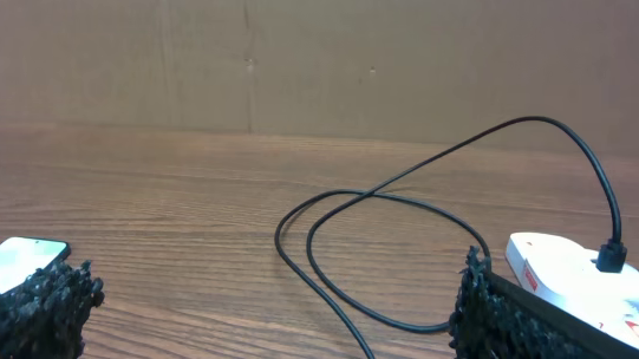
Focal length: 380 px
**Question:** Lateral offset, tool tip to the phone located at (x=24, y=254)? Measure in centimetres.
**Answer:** Should be 25.0 centimetres left.

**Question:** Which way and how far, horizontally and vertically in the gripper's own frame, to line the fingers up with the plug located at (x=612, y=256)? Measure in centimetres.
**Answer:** Shift 23.2 centimetres right and 10.9 centimetres down.

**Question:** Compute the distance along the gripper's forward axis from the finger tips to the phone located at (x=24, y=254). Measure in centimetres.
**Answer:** I'd say 22.2 centimetres.

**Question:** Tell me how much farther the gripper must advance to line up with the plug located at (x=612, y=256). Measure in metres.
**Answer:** 0.137 metres.

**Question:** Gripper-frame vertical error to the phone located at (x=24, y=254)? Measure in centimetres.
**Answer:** Move the gripper 18.3 centimetres down.

